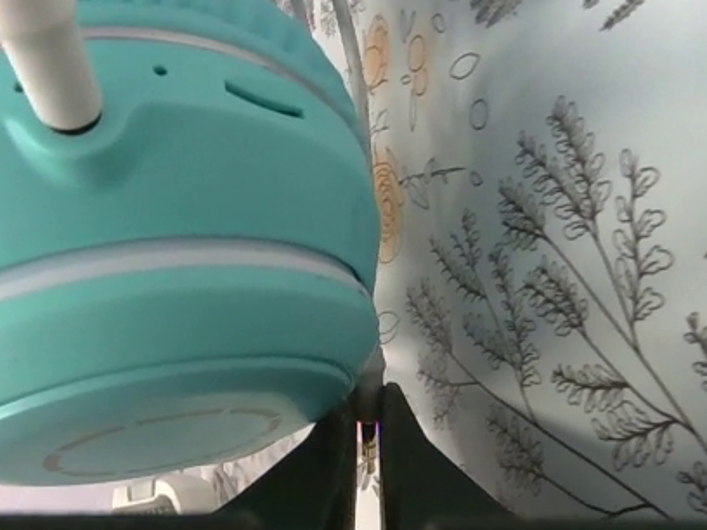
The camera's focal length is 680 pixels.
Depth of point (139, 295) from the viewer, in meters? 0.079 meters
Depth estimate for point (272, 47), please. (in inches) 3.8 inches
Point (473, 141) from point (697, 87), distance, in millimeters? 54 millimeters
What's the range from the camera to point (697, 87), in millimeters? 78 millimeters
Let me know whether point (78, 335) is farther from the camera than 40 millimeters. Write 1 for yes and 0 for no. 1
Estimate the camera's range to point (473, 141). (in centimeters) 13.0 centimeters
